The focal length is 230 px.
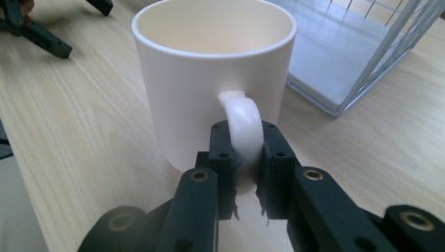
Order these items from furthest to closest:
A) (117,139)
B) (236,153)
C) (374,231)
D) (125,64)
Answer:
(125,64) > (117,139) > (236,153) > (374,231)

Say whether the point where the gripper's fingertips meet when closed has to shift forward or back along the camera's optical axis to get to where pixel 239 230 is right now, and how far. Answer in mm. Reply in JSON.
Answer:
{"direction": "forward", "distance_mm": 40}

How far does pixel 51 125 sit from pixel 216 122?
0.178 meters

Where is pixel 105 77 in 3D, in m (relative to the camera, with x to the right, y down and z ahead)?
(-0.124, -0.052, 0.241)

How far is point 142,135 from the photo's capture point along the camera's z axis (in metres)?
0.198

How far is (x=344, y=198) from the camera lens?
6.0 cm

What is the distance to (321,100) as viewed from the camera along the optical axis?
207mm

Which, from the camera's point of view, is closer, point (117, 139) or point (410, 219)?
point (410, 219)

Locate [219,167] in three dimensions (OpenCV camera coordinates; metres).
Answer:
(-0.001, 0.014, 0.075)

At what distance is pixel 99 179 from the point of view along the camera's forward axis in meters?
0.174

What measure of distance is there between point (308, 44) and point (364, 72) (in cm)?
9.9

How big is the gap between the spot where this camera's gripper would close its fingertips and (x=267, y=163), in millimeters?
35

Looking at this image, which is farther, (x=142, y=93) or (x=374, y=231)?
(x=142, y=93)

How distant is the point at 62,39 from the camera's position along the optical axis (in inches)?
11.04

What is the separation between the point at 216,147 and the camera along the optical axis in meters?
0.081

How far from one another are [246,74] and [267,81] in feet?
0.043

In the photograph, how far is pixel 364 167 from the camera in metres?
0.180

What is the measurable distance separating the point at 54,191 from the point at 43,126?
0.069 meters

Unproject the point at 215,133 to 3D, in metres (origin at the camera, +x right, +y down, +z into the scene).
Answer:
(-0.003, 0.003, 0.091)

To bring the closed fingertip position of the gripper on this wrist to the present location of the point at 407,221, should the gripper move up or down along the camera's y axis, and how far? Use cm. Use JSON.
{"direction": "down", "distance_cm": 1.6}

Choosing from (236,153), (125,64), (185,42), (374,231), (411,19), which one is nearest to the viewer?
(374,231)

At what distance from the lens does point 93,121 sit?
8.12 inches

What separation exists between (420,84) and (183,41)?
244mm

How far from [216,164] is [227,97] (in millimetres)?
29

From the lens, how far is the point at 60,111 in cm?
21.2

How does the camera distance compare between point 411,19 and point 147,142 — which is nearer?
point 147,142

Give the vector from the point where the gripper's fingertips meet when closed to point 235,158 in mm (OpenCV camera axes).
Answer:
(-4, 5, -32)
